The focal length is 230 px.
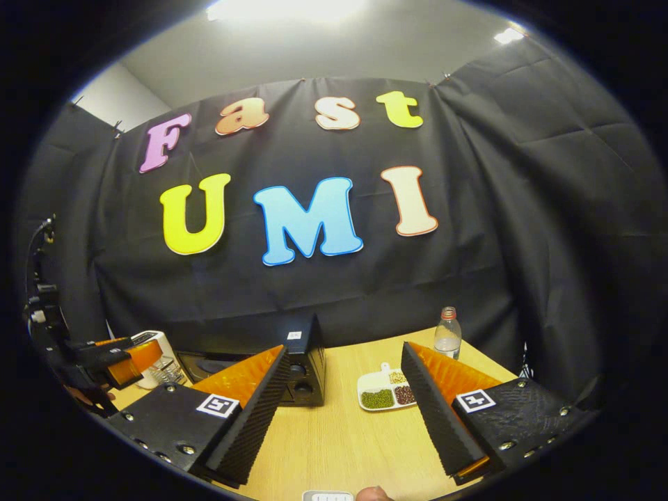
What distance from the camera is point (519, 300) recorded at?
616 mm

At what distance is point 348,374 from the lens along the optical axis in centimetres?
49.0

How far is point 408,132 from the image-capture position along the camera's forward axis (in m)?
0.763

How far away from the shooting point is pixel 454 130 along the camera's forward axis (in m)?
0.772

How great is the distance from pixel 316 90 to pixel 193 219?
80.5 centimetres

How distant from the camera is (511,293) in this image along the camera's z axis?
2.166 feet

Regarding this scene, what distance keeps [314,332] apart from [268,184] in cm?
55.8

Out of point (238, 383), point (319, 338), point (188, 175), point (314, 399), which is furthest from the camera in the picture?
point (188, 175)

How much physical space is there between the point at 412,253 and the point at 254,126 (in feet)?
2.676

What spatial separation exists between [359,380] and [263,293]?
1.432 ft

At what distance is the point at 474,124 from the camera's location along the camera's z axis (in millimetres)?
698

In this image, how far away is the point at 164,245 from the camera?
2.254ft

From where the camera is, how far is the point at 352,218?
0.726 m

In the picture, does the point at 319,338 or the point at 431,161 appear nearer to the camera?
the point at 319,338

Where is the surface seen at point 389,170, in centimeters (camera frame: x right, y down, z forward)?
(19.5, -32.7, 74.0)

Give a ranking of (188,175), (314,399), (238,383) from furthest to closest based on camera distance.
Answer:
(188,175) > (314,399) > (238,383)

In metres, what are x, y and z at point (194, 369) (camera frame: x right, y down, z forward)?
(-0.325, 0.307, 0.372)

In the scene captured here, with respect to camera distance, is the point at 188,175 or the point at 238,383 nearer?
the point at 238,383

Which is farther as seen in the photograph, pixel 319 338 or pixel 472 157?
pixel 472 157

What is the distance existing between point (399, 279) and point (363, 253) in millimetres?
155

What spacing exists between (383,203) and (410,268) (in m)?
0.265

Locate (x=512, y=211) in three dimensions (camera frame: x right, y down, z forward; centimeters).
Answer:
(65.6, -17.0, 62.5)

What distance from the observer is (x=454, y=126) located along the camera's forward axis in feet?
2.538
